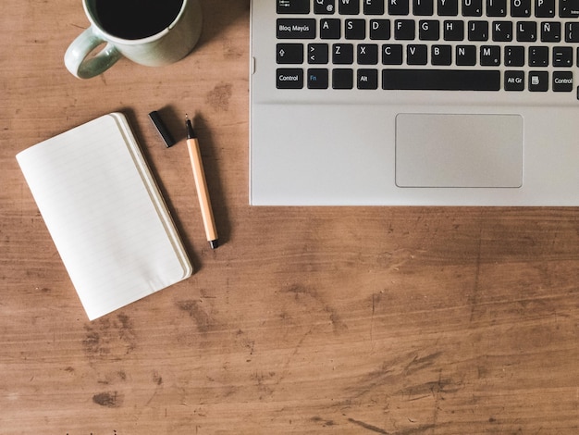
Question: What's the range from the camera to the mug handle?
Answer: 0.587 meters

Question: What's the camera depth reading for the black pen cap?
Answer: 0.664 meters

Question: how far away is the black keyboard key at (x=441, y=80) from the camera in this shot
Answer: 0.624 meters

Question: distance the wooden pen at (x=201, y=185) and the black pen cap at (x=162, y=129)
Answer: 0.054 meters

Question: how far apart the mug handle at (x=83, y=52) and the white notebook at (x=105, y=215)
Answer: 0.140 meters

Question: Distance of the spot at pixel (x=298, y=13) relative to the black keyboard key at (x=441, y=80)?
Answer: 0.117 meters

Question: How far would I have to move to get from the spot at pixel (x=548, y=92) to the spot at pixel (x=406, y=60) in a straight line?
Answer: 0.109 meters

